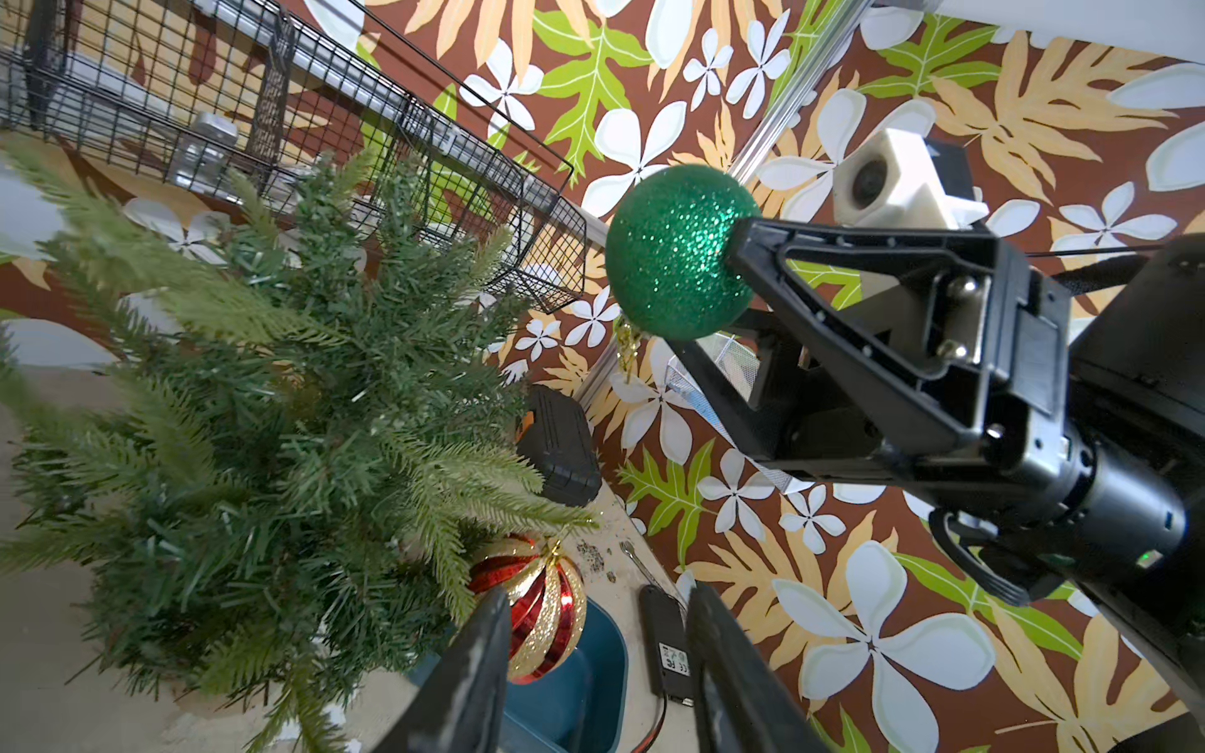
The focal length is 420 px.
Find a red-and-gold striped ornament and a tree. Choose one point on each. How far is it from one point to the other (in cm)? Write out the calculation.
Red-and-gold striped ornament: at (521, 563), depth ~ 23.4 cm
Tree: at (273, 508), depth ~ 19.8 cm
Difference across the image ~ 11.6 cm
Depth difference = 23.4 - 19.8 = 3.6 cm
Total distance = sqrt(difference across the image**2 + depth difference**2) = sqrt(11.6**2 + 3.6**2) = 12.1 cm
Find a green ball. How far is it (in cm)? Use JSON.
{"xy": [680, 293], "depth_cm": 13.6}
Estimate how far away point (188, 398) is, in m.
0.208
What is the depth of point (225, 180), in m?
0.308
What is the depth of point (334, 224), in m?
0.189
